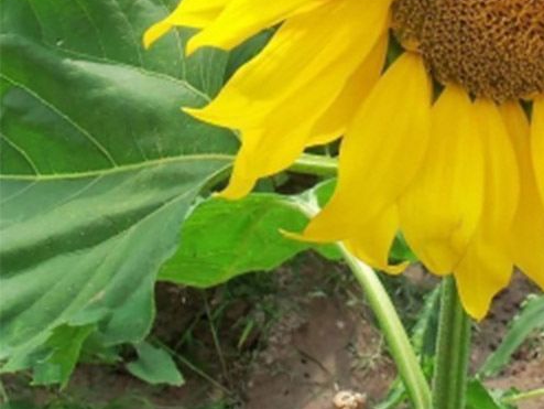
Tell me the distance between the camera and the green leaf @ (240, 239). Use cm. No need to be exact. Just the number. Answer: 102
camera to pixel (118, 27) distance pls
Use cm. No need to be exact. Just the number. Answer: 95
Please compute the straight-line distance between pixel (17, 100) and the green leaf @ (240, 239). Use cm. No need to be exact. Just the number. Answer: 13
